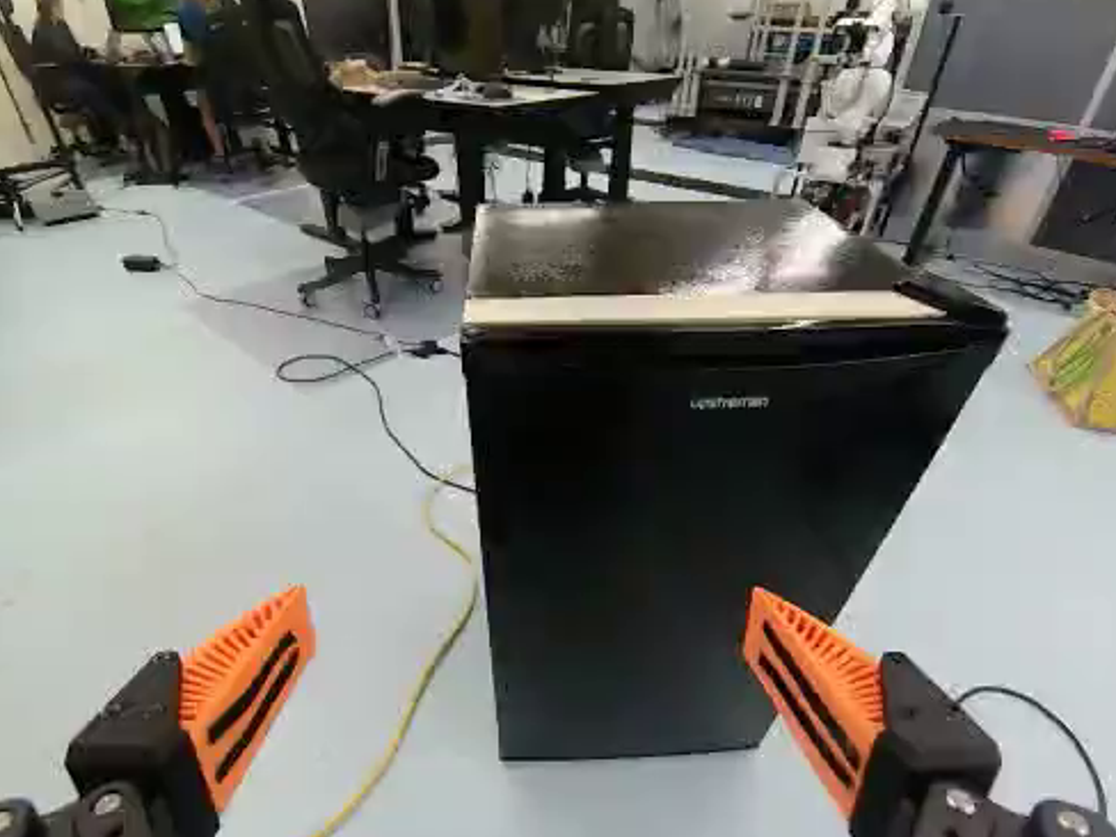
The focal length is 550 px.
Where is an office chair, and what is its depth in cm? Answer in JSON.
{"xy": [348, 122], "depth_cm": 177.7}
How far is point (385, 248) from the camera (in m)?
2.805
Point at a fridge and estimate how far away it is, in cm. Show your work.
Location: (691, 545)
Opposite edges: (478, 485), (924, 471)
Size in pixels = sqrt((924 - 478)^2 + (485 - 471)^2) = 446 px
Actual size: about 44.3 cm
Depth = focal length * actual size / size in pixels = 550 * 44.3 / 446 = 54.6 cm
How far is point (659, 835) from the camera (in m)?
0.843
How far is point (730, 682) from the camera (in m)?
0.790
